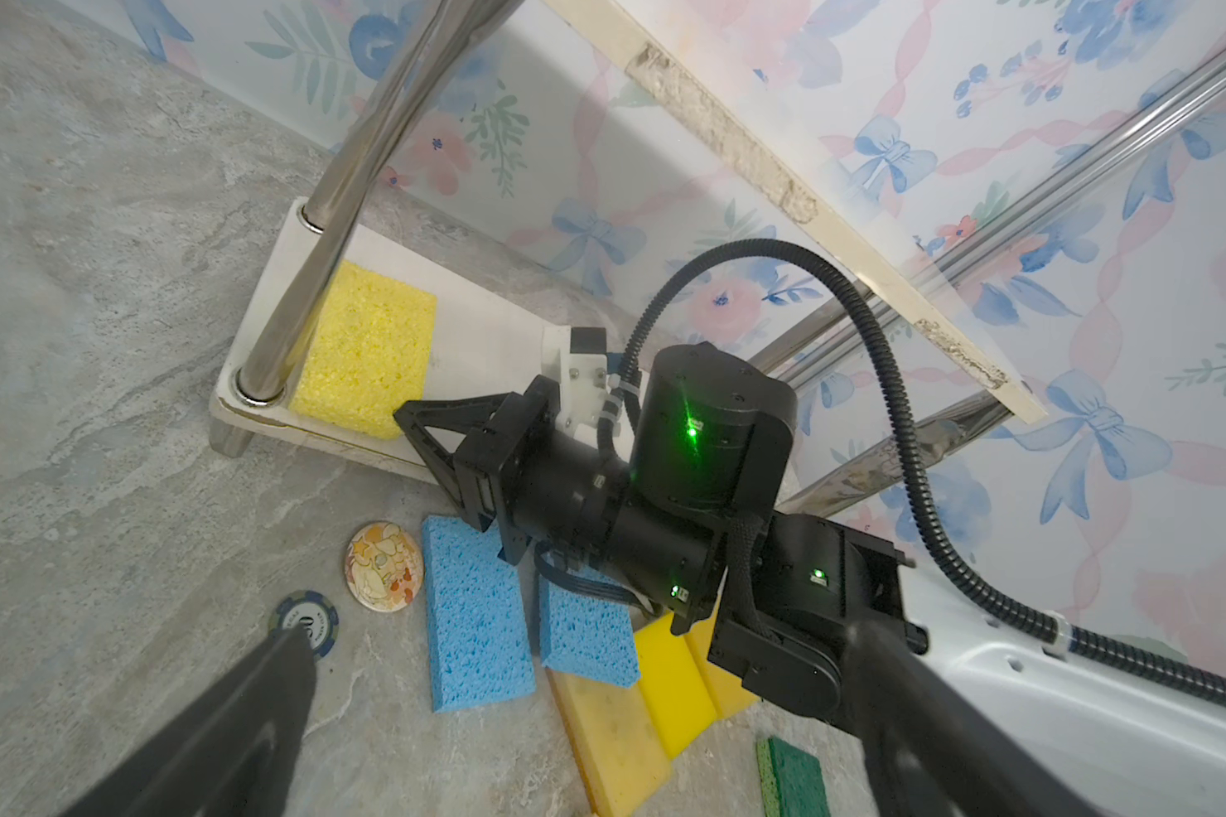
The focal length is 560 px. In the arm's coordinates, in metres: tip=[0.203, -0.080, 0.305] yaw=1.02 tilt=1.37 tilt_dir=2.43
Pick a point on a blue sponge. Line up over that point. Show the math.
Blue sponge: pixel (484, 671)
Where the gripper would land: below the picture
Gap right in the picture ≈ 0.146 m
Gap up in the picture ≈ 0.110 m
Picture right, in the arm's axes = (cos(yaw), sin(yaw)) = (cos(1.02), sin(1.02)) = (0.523, 0.852)
Picture up, in the arm's axes = (-sin(yaw), cos(yaw)) = (-0.852, 0.523)
Move = gap right · picture right + gap up · picture up = 0.146 · (0.523, 0.852) + 0.110 · (-0.852, 0.523) = (-0.017, 0.182) m
New position = tip + move = (0.203, -0.080) + (-0.017, 0.182) = (0.186, 0.102) m
Length of the move = √((-0.017)² + 0.182²) = 0.183 m
Lined up already (within 0.02 m)? 0.183 ≥ 0.02, so no
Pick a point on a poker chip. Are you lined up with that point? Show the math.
Poker chip: pixel (384, 568)
Where the gripper would land: below the picture
Gap right in the picture ≈ 0.064 m
Gap up in the picture ≈ 0.156 m
Picture right, in the arm's axes = (cos(yaw), sin(yaw)) = (cos(1.02), sin(1.02)) = (0.523, 0.852)
Picture up, in the arm's axes = (-sin(yaw), cos(yaw)) = (-0.852, 0.523)
Move = gap right · picture right + gap up · picture up = 0.064 · (0.523, 0.852) + 0.156 · (-0.852, 0.523) = (-0.099, 0.136) m
New position = tip + move = (0.203, -0.080) + (-0.099, 0.136) = (0.104, 0.056) m
Length of the move = √((-0.099)² + 0.136²) = 0.168 m
Lined up (within 0.02 m)? 0.168 ≥ 0.02, so no
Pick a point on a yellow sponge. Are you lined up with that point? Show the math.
Yellow sponge: pixel (368, 357)
Where the gripper would land: below the picture
Gap right in the picture ≈ -0.009 m
Gap up in the picture ≈ 0.242 m
Picture right, in the arm's axes = (cos(yaw), sin(yaw)) = (cos(1.02), sin(1.02)) = (0.523, 0.852)
Picture up, in the arm's axes = (-sin(yaw), cos(yaw)) = (-0.852, 0.523)
Move = gap right · picture right + gap up · picture up = -0.009 · (0.523, 0.852) + 0.242 · (-0.852, 0.523) = (-0.211, 0.119) m
New position = tip + move = (0.203, -0.080) + (-0.211, 0.119) = (-0.008, 0.039) m
Length of the move = √((-0.211)² + 0.119²) = 0.242 m
Lined up (within 0.02 m)? 0.242 ≥ 0.02, so no
